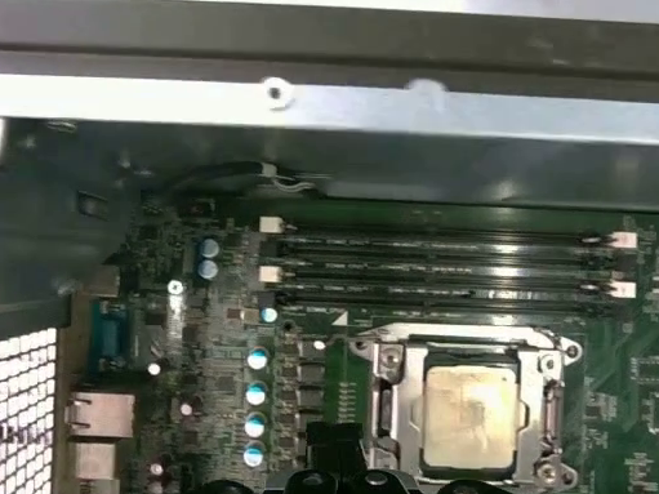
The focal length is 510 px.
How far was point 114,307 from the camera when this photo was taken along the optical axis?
21.6cm

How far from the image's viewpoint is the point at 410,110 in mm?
79

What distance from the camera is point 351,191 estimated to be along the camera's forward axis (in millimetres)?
214

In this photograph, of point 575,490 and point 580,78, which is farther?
point 575,490

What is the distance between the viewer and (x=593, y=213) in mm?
231

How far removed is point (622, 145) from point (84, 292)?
185 millimetres

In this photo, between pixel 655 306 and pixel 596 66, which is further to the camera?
pixel 655 306

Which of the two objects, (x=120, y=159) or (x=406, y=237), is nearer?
(x=120, y=159)

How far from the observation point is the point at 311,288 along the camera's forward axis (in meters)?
0.224

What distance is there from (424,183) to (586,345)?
0.365ft

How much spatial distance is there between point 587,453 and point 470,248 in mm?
105

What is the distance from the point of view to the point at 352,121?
0.078 m

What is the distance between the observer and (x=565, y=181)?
17.3 cm

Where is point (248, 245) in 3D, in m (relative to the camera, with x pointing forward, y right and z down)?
(0.224, -0.036, -0.001)

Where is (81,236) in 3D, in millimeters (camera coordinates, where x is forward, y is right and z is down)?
(144, -72, -3)

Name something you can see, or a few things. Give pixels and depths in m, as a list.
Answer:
- grey frame plate [540, 360]: 0.224 m

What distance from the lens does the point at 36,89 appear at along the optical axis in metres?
0.075

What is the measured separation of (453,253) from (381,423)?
8.0 cm
